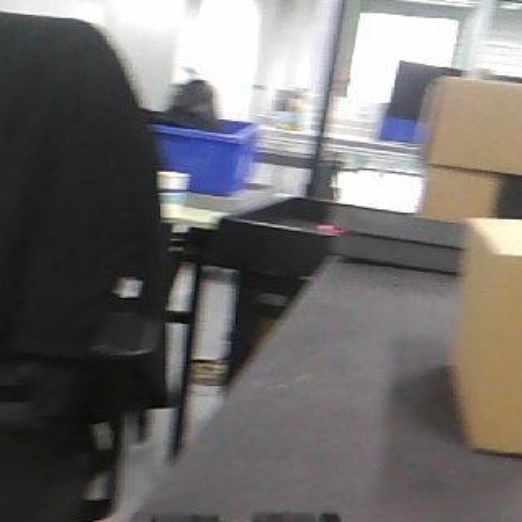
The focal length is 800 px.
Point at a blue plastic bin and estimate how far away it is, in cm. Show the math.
Location: (216, 159)
Edge pixels: (205, 131), (205, 192)
Apparent span = 192 - 131 = 61 px
Physical span ~ 14.9 cm
Distance from the camera = focal length * physical span / apparent span = 800 * 14.9 / 61 = 195.4 cm
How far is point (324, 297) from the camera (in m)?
1.073
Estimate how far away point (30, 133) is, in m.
1.208
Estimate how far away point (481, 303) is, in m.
0.600
